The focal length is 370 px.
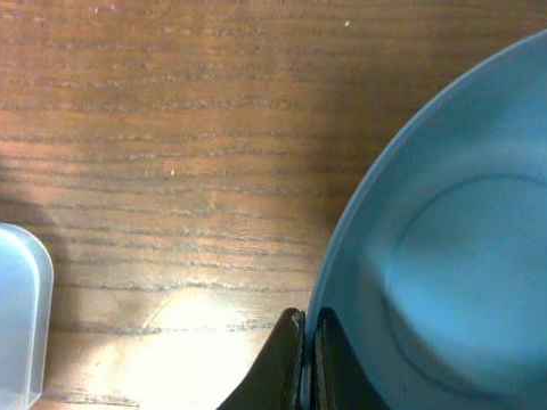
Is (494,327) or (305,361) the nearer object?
(305,361)

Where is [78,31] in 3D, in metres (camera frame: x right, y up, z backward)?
(-0.071, 0.064, -0.141)

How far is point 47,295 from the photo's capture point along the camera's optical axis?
151 millimetres

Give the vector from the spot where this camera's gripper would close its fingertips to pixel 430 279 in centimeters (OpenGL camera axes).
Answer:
(4.6, 0.9, -2.9)

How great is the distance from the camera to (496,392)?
0.124 metres

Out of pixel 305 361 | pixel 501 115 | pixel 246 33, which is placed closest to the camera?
pixel 305 361

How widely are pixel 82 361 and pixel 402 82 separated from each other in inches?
6.60

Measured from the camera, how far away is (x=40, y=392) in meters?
0.156

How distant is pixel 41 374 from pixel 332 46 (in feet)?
0.565

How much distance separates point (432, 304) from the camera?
0.124m

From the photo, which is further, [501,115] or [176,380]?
[176,380]

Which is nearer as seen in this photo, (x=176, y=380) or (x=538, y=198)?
(x=538, y=198)

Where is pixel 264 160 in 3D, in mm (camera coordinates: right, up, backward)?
(-3, 17, -143)

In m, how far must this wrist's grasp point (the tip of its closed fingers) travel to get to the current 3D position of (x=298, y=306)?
0.054

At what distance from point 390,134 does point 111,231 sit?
0.114 metres

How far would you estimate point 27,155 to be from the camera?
14.6cm

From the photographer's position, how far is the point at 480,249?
122 millimetres

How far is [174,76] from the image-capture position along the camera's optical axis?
0.141m

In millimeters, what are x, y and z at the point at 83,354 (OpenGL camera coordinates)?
(-75, -60, -154)

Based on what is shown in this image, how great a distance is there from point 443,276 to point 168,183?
106 mm

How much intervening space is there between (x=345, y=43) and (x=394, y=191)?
61 millimetres

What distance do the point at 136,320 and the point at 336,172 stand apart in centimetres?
9.9

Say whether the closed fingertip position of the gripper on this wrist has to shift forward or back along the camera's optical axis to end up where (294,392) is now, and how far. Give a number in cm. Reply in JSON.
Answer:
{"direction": "back", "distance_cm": 2.4}

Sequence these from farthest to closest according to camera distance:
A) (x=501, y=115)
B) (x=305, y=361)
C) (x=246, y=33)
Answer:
(x=246, y=33) > (x=501, y=115) > (x=305, y=361)

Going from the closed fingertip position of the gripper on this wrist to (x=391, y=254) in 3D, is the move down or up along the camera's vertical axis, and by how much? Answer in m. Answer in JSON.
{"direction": "up", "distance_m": 0.018}

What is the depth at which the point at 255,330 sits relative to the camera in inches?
5.90

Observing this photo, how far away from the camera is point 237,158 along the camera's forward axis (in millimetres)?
143
